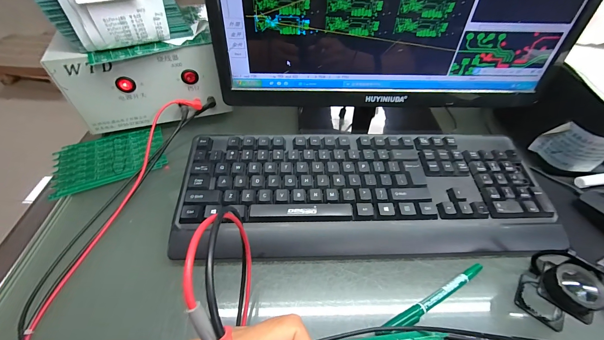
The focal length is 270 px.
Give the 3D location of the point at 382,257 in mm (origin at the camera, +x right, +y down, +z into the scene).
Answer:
(89, 98, 296)

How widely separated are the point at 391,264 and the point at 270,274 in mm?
132

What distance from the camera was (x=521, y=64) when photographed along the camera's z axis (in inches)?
13.57

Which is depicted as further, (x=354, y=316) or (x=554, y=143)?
(x=554, y=143)

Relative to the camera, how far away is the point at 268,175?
0.317m

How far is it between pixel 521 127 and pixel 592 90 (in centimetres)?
9.4

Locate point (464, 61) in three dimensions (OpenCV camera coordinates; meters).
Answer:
(0.206, -0.138, 0.339)

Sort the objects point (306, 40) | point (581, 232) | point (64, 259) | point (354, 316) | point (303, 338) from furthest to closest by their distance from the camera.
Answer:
point (306, 40) → point (581, 232) → point (64, 259) → point (354, 316) → point (303, 338)

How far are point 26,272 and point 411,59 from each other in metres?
0.778

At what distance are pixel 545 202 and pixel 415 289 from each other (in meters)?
0.197

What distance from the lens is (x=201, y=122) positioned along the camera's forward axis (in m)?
0.434

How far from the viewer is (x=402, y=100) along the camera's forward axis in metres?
0.365

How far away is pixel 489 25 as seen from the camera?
312 mm

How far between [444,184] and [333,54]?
422 mm

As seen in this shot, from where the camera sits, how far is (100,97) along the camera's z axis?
1.166 feet

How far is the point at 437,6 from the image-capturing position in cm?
29.7

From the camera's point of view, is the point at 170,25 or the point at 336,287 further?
the point at 170,25

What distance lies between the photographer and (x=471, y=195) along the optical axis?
31.7cm

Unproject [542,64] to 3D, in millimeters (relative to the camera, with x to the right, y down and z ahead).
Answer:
(312, -137, 346)

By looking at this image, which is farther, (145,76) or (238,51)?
(145,76)

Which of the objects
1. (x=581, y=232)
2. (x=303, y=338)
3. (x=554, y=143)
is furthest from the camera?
(x=554, y=143)

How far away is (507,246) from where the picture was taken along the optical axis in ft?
0.986

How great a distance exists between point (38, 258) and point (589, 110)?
0.650m
